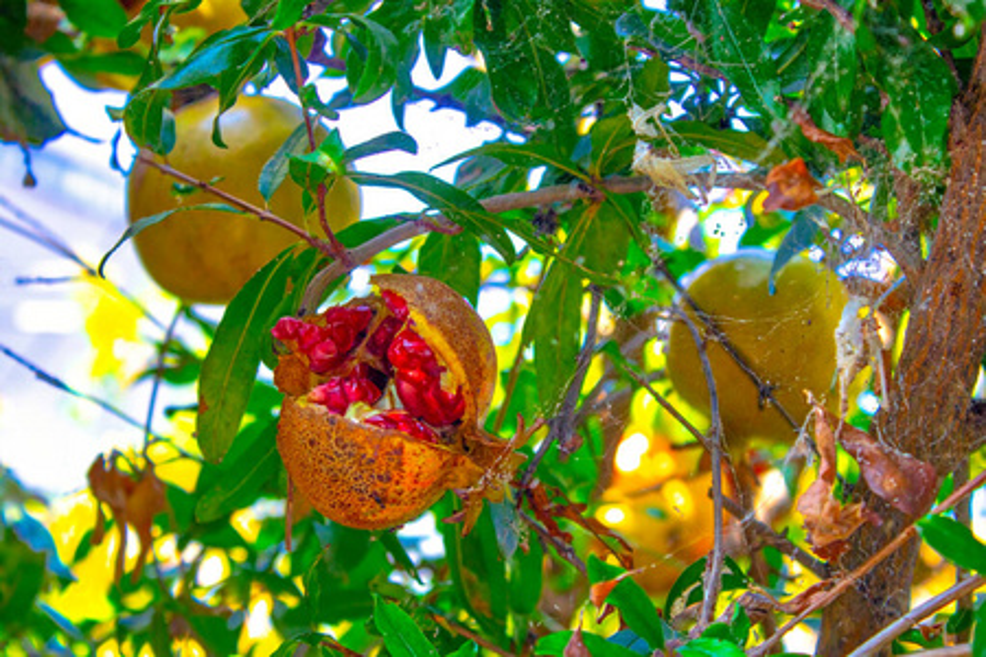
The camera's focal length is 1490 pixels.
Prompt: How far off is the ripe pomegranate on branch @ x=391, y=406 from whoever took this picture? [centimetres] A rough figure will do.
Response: 53

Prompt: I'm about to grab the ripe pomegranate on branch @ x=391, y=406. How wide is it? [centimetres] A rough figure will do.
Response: 8

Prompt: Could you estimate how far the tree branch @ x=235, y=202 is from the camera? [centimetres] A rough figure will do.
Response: 51

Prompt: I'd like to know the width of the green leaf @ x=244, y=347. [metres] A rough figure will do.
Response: 0.02

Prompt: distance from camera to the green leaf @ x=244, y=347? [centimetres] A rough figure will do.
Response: 55

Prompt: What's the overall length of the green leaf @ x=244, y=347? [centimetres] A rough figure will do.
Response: 8

